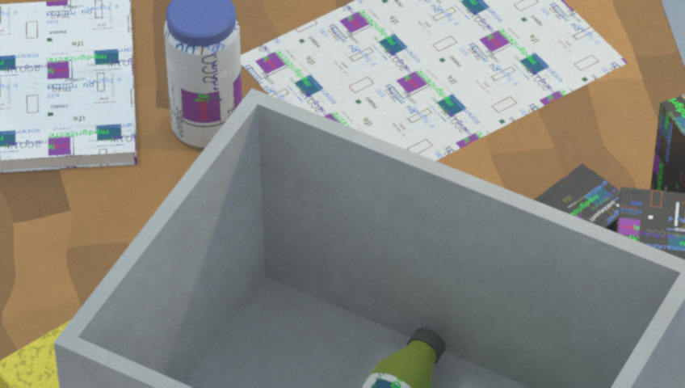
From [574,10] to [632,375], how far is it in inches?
25.33

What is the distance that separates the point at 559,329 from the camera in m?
2.318

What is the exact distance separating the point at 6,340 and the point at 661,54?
67.3 centimetres

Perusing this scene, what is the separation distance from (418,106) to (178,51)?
0.818 ft

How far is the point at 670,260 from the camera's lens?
220.0 cm

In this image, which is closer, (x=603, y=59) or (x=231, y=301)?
(x=231, y=301)

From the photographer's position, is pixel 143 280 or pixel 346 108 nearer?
pixel 143 280

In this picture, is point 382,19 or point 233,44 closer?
point 233,44

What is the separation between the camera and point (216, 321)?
2409mm

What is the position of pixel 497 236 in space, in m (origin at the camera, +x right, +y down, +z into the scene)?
(0.123, 0.034, 2.275)

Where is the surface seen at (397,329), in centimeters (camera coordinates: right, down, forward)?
(4.6, 11.5, 243.1)

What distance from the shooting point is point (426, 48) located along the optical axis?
2.659m

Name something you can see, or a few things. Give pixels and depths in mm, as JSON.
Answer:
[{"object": "jar", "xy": [202, 67], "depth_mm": 2493}]

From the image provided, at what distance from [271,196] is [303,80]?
267 millimetres

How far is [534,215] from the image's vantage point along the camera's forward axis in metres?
2.233

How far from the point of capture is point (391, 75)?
263.7 centimetres

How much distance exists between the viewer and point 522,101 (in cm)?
261.4

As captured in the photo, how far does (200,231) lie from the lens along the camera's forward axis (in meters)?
2.301
